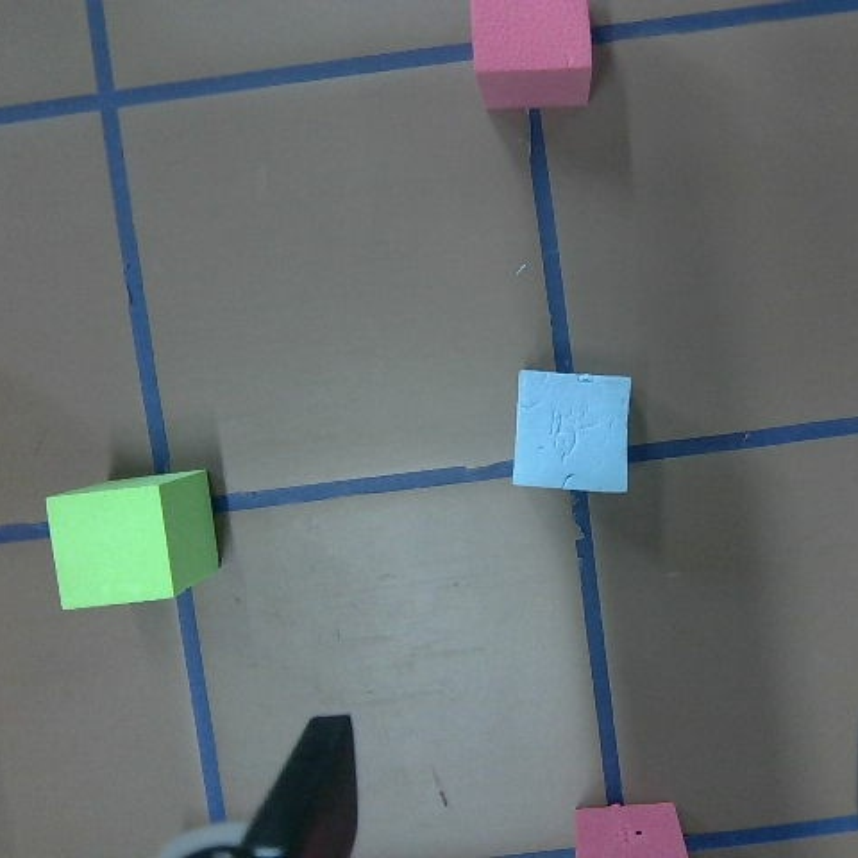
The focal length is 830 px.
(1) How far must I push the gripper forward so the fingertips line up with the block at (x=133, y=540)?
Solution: ~26.5cm.
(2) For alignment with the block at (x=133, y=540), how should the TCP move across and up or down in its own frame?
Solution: Left: 22.4cm and down: 2.9cm.
